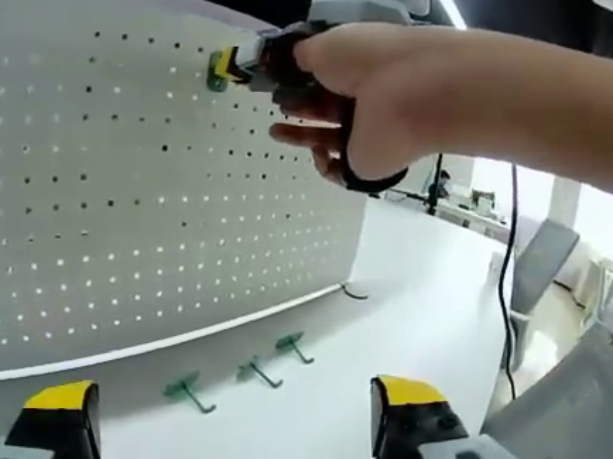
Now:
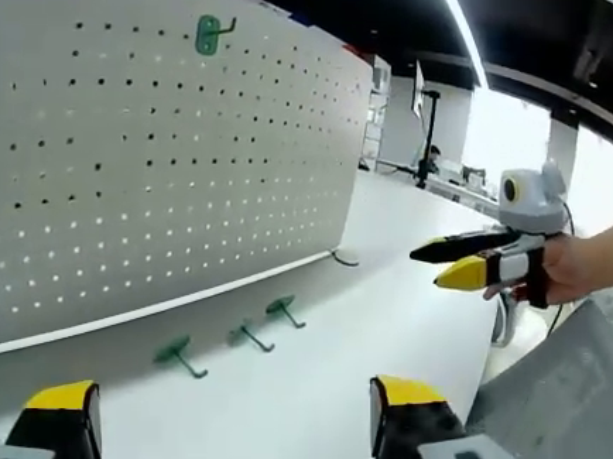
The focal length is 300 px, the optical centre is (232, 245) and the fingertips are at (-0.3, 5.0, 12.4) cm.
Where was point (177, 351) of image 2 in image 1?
[186, 385]
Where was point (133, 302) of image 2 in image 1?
[144, 336]
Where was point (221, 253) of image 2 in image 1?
[231, 288]
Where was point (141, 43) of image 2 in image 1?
[156, 80]
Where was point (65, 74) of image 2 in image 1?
[79, 109]
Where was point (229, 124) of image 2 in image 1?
[241, 163]
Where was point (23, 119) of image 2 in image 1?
[37, 152]
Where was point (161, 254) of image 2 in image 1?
[172, 290]
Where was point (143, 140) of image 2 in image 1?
[157, 178]
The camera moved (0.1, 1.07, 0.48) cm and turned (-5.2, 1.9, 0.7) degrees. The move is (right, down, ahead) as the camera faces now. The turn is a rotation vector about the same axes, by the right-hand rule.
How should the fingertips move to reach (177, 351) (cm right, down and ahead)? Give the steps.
Match in image 1: (186, 385)
Lens distortion: too large to triangulate
Depth ≈ 29.3 cm
Right of the camera ≈ -5.7 cm
Down from the camera ≈ 10.9 cm
From the fingertips = (right, down, depth) − fingertips = (-5.7, 10.9, 29.3) − (-0.3, 5.0, 12.4) = (-5.4, 5.9, 16.9) cm
Between the fingers? no
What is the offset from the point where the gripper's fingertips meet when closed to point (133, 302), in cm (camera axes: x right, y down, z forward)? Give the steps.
Match in image 1: (144, 336)
Lens distortion: small
Without the rotation = (144, 336) rotated by (5.2, -1.9, -0.7) degrees = (136, 309)
Disparity in y = 309 − 302 = 7 px, too small to triangulate
Depth ≈ 32.7 cm
Right of the camera ≈ -11.4 cm
Down from the camera ≈ 6.6 cm
From the fingertips = (right, down, depth) − fingertips = (-11.4, 6.6, 32.7) − (-0.3, 5.0, 12.4) = (-11.1, 1.6, 20.3) cm
Between the fingers? no
